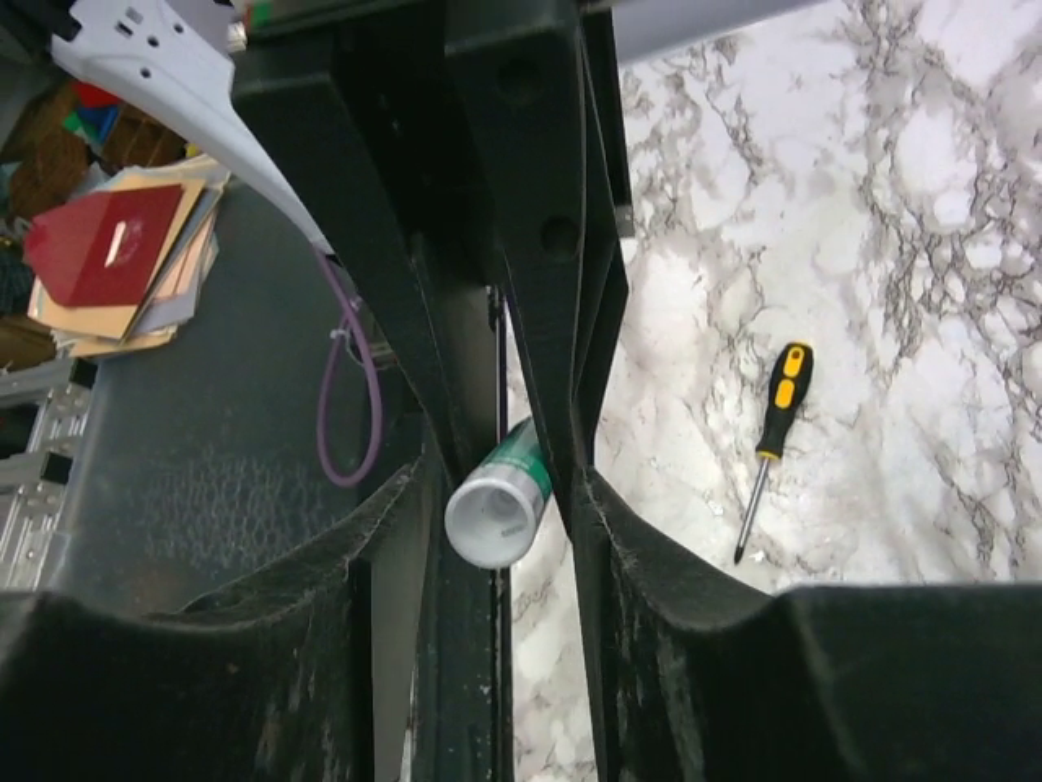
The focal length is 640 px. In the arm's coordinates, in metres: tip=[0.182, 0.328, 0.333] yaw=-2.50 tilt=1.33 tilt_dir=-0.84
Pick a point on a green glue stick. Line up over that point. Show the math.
Green glue stick: pixel (494, 514)
Where the gripper would land: (501, 479)
Offset right in the image ≈ 0.002 m
Offset up in the image ≈ -0.012 m
Image right, in the arm's axes = (cos(yaw), sin(yaw)) = (cos(-2.50), sin(-2.50)) = (-0.801, -0.598)
Image up, in the arm's axes = (-sin(yaw), cos(yaw)) = (0.598, -0.801)
Move = offset right · image right + offset up · image up = 0.002 · (-0.801, -0.598) + (-0.012) · (0.598, -0.801) = (-0.009, 0.008) m
Goal = tip + move = (0.182, 0.328) + (-0.009, 0.008) = (0.173, 0.336) m
Length of the move = √((-0.009)² + 0.008²) = 0.012 m
Lined up already (within 0.02 m)? 0.012 < 0.02, so yes
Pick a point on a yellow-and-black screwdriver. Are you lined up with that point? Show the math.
Yellow-and-black screwdriver: pixel (793, 367)
Where the gripper would land: (501, 479)
Offset right in the image ≈ 0.096 m
Offset up in the image ≈ 0.155 m
Image right, in the arm's axes = (cos(yaw), sin(yaw)) = (cos(-2.50), sin(-2.50)) = (-0.801, -0.598)
Image up, in the arm's axes = (-sin(yaw), cos(yaw)) = (0.598, -0.801)
Move = offset right · image right + offset up · image up = 0.096 · (-0.801, -0.598) + 0.155 · (0.598, -0.801) = (0.016, -0.182) m
Goal = tip + move = (0.182, 0.328) + (0.016, -0.182) = (0.198, 0.146) m
Length of the move = √(0.016² + (-0.182)²) = 0.183 m
Lined up (within 0.02 m)? 0.183 ≥ 0.02, so no
